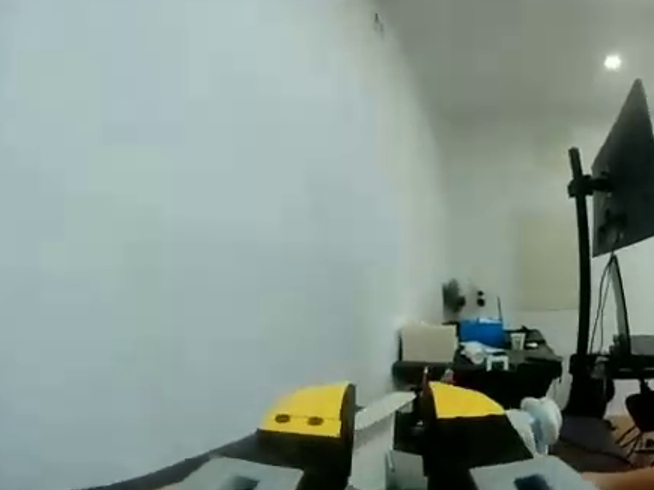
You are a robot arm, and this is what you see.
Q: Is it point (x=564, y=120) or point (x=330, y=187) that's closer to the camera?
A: point (x=330, y=187)
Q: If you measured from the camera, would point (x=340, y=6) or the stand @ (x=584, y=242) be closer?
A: the stand @ (x=584, y=242)
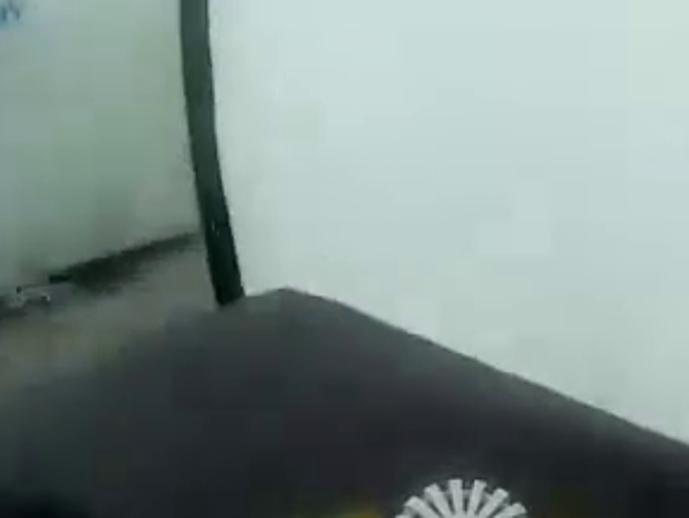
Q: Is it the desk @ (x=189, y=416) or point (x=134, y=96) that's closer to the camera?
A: the desk @ (x=189, y=416)
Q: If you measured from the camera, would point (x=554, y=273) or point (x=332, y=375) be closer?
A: point (x=554, y=273)
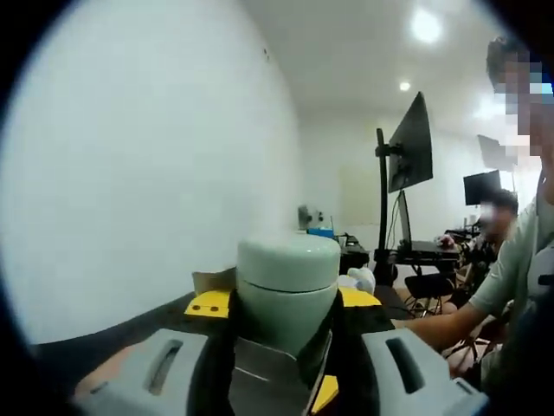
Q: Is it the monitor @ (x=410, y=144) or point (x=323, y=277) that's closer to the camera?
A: point (x=323, y=277)
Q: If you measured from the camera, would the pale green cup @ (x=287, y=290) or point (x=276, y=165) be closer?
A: the pale green cup @ (x=287, y=290)
